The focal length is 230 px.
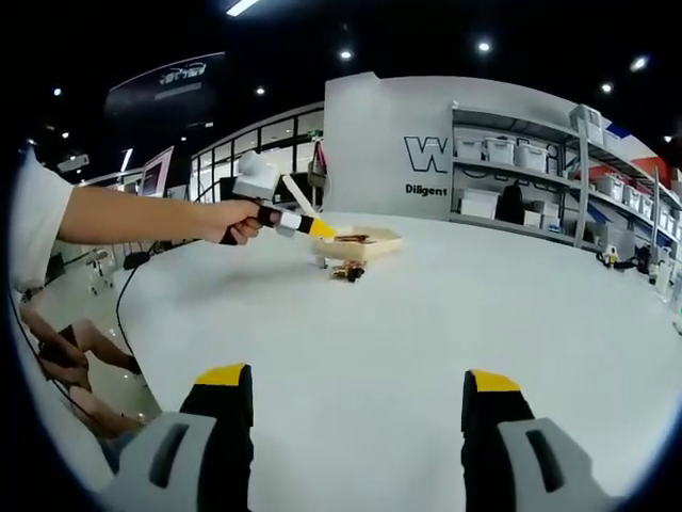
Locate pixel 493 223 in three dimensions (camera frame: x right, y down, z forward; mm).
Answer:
(1357, -438, 1823)

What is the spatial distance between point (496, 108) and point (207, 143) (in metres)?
5.722

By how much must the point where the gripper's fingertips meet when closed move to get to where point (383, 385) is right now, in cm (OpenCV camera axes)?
(1.3, 3.6, 3.2)

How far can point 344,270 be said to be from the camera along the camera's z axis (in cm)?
36.5

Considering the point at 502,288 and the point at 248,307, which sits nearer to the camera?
the point at 248,307

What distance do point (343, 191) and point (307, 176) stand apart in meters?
0.506

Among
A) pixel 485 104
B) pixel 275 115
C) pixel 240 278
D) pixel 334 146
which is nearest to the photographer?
pixel 240 278

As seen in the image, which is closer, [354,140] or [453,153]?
[453,153]

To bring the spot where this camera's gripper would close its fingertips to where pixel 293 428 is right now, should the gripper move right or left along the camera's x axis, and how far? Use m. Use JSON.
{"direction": "left", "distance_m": 0.050}

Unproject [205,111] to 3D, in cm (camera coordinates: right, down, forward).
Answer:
(-286.0, -306.8, 285.6)

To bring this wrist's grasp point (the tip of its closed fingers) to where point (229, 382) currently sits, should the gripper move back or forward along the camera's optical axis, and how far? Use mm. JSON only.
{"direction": "back", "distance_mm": 45}

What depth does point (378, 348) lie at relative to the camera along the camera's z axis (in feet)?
0.668

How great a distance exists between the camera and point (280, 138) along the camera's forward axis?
11.082 ft

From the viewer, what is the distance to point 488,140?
4.968ft

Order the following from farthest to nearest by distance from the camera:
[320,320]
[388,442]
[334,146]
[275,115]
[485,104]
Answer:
[275,115], [334,146], [485,104], [320,320], [388,442]

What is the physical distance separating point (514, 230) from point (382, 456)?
7.672 feet

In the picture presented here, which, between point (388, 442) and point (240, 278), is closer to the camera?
point (388, 442)

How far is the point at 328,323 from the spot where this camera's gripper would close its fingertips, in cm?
12.0

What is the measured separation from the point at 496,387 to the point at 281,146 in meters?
4.222

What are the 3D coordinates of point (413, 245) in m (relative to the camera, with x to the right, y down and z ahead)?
(0.157, -0.059, 0.555)

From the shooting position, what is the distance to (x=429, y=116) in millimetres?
2123

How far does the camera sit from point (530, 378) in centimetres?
13.9

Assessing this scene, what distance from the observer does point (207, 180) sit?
4.315m

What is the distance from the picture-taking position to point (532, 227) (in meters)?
1.663

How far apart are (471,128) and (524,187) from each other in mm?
903

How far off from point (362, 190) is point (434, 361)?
8.932 ft

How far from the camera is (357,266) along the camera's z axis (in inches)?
15.41
